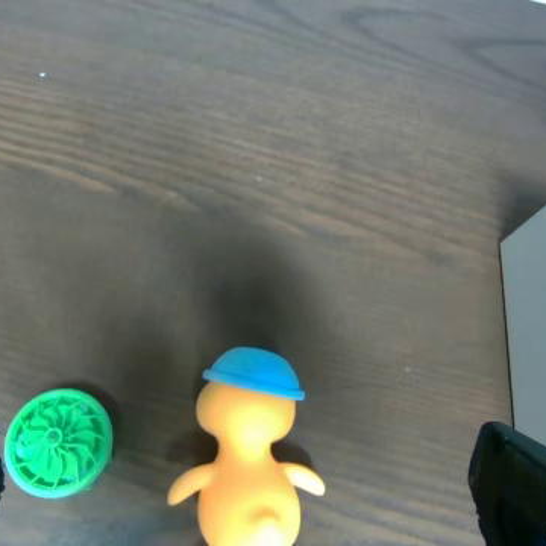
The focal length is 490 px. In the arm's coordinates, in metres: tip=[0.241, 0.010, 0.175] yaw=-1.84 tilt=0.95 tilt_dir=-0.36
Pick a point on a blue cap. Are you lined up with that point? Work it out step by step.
Blue cap: pixel (251, 369)
Going straight down, the gripper lands at: (180, 498)
Offset right in the image: about 0.031 m
Offset up in the image: about 0.059 m
Image right, in the arm's axes = (cos(yaw), sin(yaw)) = (cos(-1.84), sin(-1.84)) = (-0.266, -0.964)
Image up, in the arm's axes = (-sin(yaw), cos(yaw)) = (0.964, -0.266)
Move = offset right * image right + offset up * image up = 0.031 * (-0.266, -0.964) + 0.059 * (0.964, -0.266) = (0.049, -0.046) m
Goal = tip + move = (0.241, 0.010) + (0.049, -0.046) = (0.290, -0.036) m
Distance to move = sqrt(0.049^2 + (-0.046)^2) = 0.067 m
Lined up (within 0.02 m)? 0.067 >= 0.02, so no
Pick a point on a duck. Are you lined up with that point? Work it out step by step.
Duck: pixel (244, 484)
Going straight down, the gripper lands at: (180, 498)
Offset right in the image: about 0.028 m
Offset up in the image: about 0.006 m
Image right, in the arm's axes = (cos(yaw), sin(yaw)) = (cos(-1.84), sin(-1.84)) = (-0.266, -0.964)
Image up, in the arm's axes = (-sin(yaw), cos(yaw)) = (0.964, -0.266)
Move = offset right * image right + offset up * image up = 0.028 * (-0.266, -0.964) + 0.006 * (0.964, -0.266) = (-0.002, -0.029) m
Goal = tip + move = (0.241, 0.010) + (-0.002, -0.029) = (0.239, -0.019) m
Distance to move = sqrt((-0.002)^2 + (-0.029)^2) = 0.029 m
Lined up (within 0.02 m)? 0.029 >= 0.02, so no
